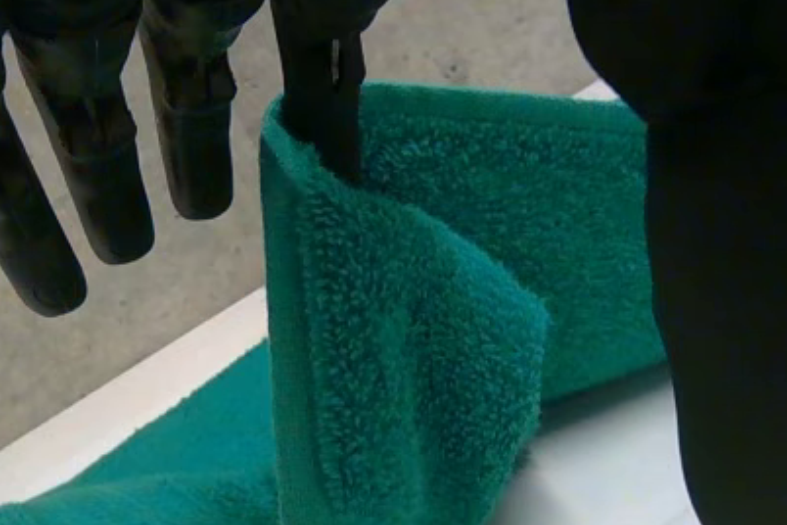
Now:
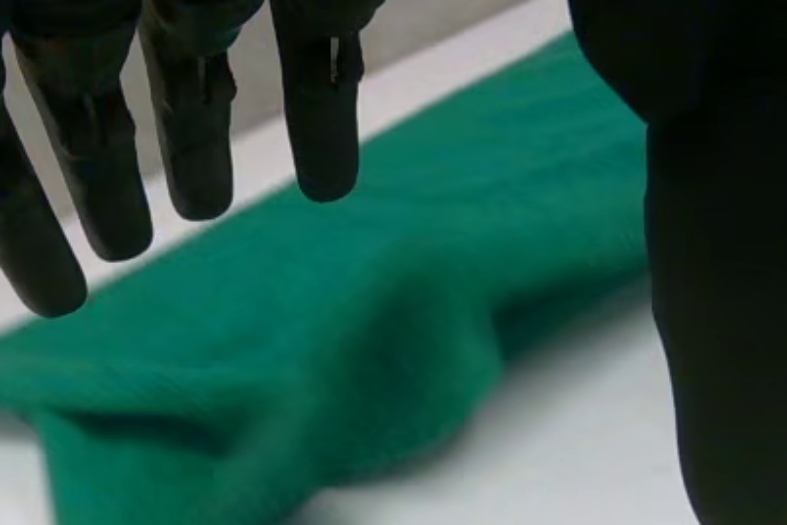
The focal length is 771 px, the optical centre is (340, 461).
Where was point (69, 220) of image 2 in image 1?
[191, 331]
